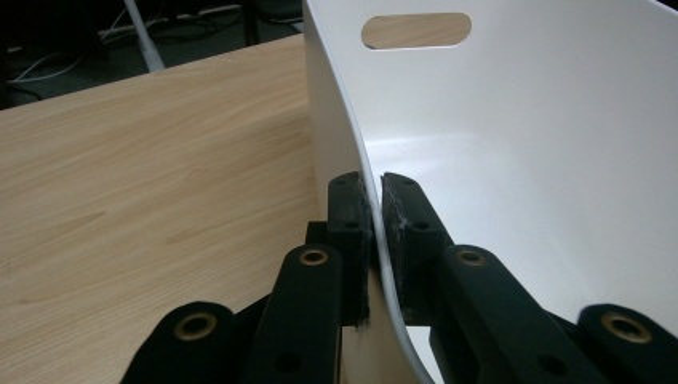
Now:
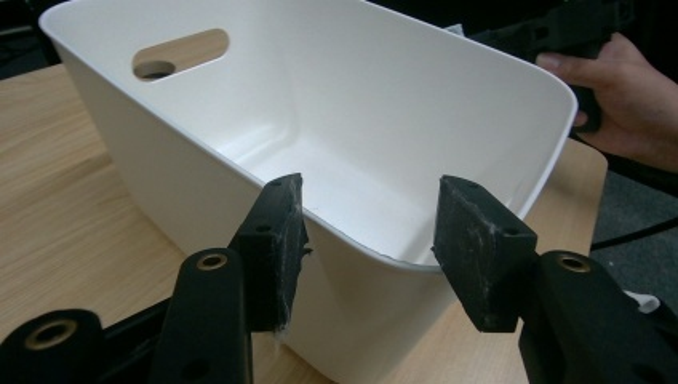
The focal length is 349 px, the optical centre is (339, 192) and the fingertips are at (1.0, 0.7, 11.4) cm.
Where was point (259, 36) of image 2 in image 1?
[504, 26]
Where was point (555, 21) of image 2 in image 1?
out of view
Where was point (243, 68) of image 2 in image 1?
[469, 59]
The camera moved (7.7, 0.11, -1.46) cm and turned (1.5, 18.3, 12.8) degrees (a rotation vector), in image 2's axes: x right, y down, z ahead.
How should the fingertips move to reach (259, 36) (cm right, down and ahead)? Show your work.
In image 1: (504, 26)
Lens distortion: small
Without the rotation = (504, 26) rotated by (-1.5, -18.3, -12.8) degrees = (346, 31)
Shift in x = 346 - 259 = 87 px
Pixels from centre = 346 - 339 = 7 px
Depth = (focal length × move right - pixels from centre × move ahead) / shift = (349 × 7.7 - 7 × (-1.46)) / 87 = (2687.3 - (-10.22)) / 87 = 2697.52 / 87 = 31.0 cm
Right of the camera = (x - centre x) × depth / focal length = (259 - 339) × 31.0 / 349 = -7.1 cm
Down from the camera = (y - centre y) × depth / focal length = (36 - 192) × 31.0 / 349 = -13.9 cm
Offset = (right, down, depth) - fingertips = (-7.1, -13.9, 31.0) - (1.0, 0.7, 11.4) = (-8.1, -14.6, 19.6) cm
Would the fingertips close on that exact spot? no
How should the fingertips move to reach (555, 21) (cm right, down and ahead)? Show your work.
In image 1: out of view, so can't triangulate
Depth by eye ≈ 26.0 cm
Right of the camera ≈ 16.4 cm
Down from the camera ≈ -12.9 cm
Offset = (right, down, depth) - fingertips = (16.4, -12.9, 26.0) - (1.0, 0.7, 11.4) = (15.4, -13.6, 14.6) cm
Would the fingertips close on that exact spot? no
